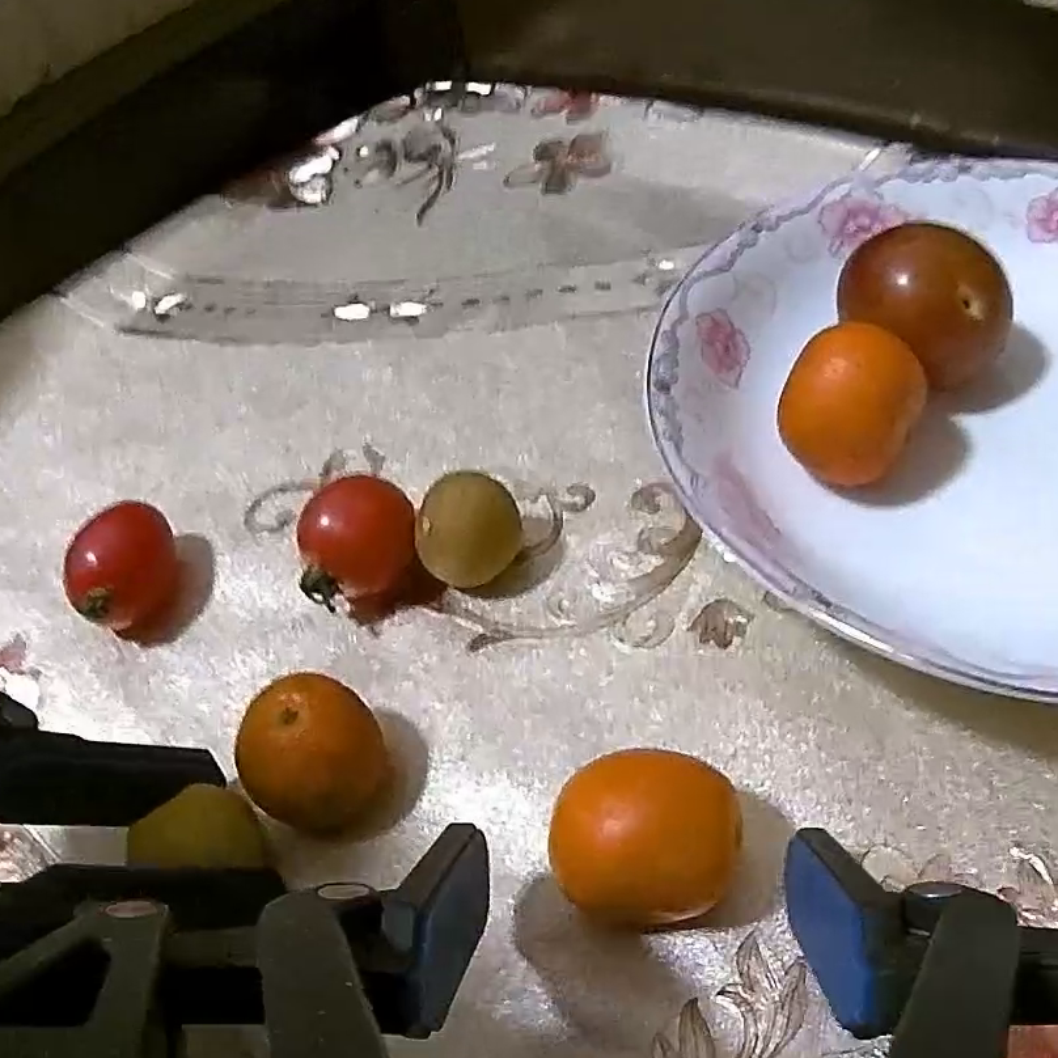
Question: If you average the pixel positions of the dark red tomato at (119, 561) and the small orange at (854, 389), is the result to the left or right of the small orange at (854, 389)?
Answer: left

Question: If the right half of the photo were blacked out, could you still see the small orange at (854, 389)?
Answer: no

